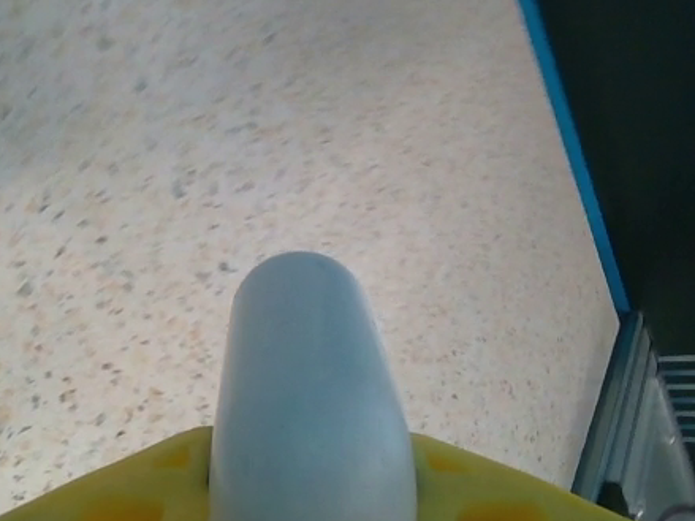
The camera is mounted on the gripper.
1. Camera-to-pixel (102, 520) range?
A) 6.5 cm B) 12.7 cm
A
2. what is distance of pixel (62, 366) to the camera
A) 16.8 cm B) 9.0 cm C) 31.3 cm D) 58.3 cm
A
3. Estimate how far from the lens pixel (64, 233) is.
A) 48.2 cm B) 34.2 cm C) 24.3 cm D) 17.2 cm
D
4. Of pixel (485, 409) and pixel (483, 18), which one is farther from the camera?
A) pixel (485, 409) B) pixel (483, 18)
B
